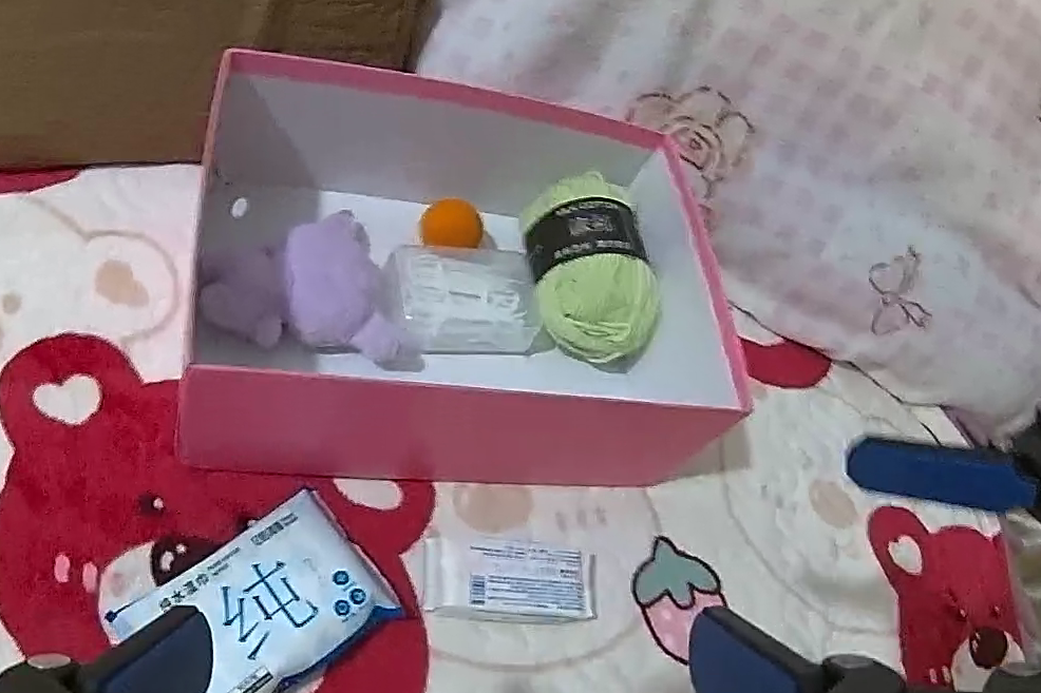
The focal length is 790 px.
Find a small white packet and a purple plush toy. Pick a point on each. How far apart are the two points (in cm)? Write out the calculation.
Small white packet: at (484, 578), depth ≈ 40.2 cm
Purple plush toy: at (314, 283), depth ≈ 42.1 cm
Gap across the image ≈ 18.1 cm
Depth gap = 42.1 - 40.2 = 1.9 cm
Distance = √(gap across the image² + depth gap²) = √(18.1² + 1.9²) = 18.2 cm
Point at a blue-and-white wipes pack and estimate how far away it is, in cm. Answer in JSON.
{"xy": [289, 592], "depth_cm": 36.3}
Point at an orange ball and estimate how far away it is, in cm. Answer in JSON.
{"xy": [448, 220], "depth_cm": 47.2}
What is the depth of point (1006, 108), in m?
0.437
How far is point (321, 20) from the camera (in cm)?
41.3
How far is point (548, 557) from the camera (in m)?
0.418
